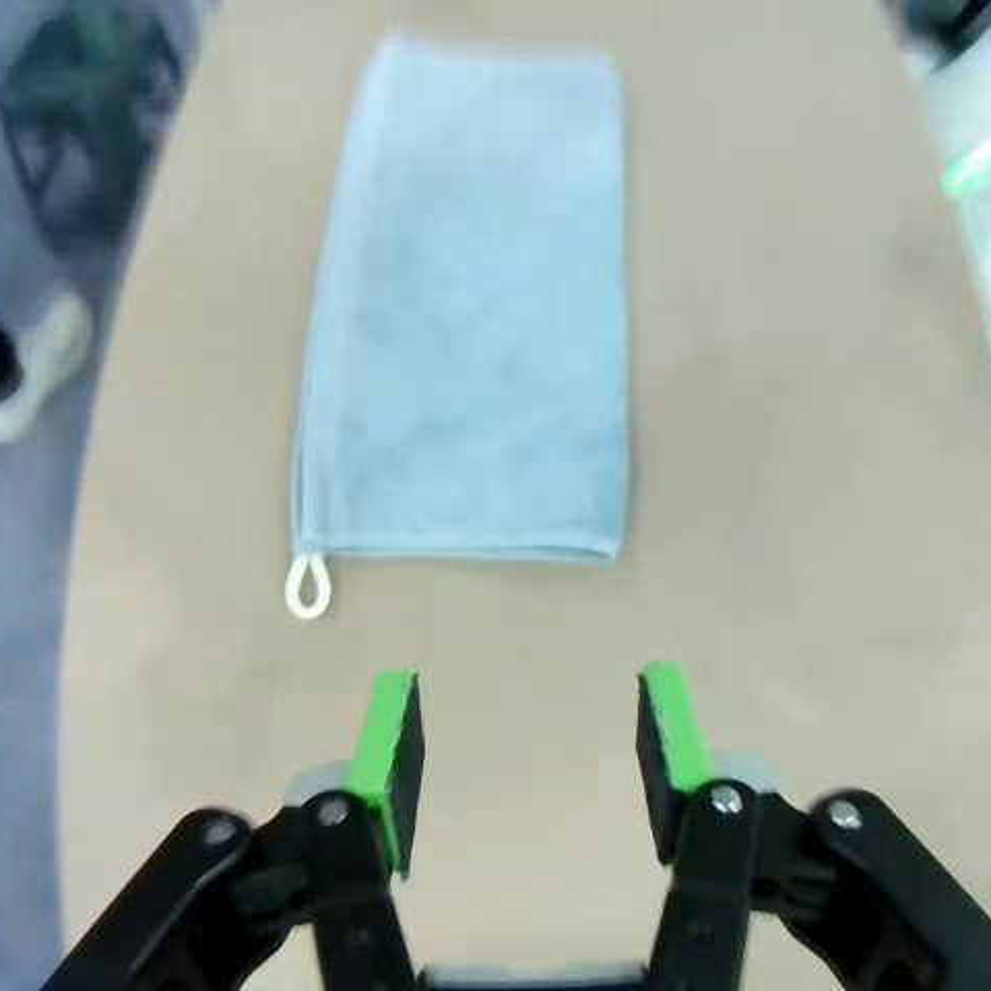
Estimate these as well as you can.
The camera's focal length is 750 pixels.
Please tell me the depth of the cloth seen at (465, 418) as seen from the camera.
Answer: 39.8 centimeters or so.
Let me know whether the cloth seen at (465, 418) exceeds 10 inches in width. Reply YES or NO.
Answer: NO
